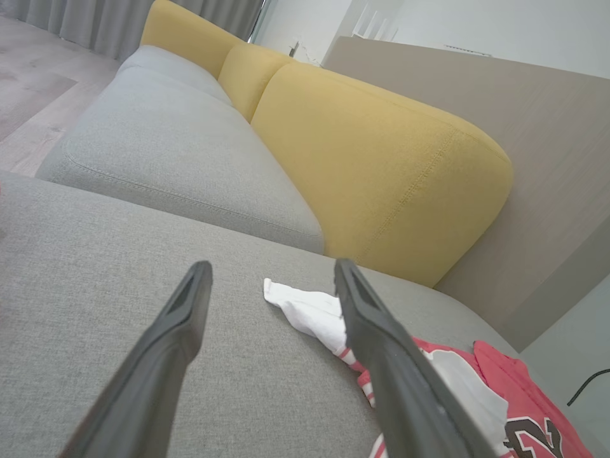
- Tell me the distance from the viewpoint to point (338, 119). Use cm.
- I'd estimate 90.0 cm.
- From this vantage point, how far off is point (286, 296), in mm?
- 315 mm, roughly.
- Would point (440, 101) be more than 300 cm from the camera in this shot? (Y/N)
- N
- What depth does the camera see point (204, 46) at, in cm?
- I'd say 236.7 cm.
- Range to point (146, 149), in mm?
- Estimated at 542 mm.
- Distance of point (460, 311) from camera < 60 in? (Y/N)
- Y
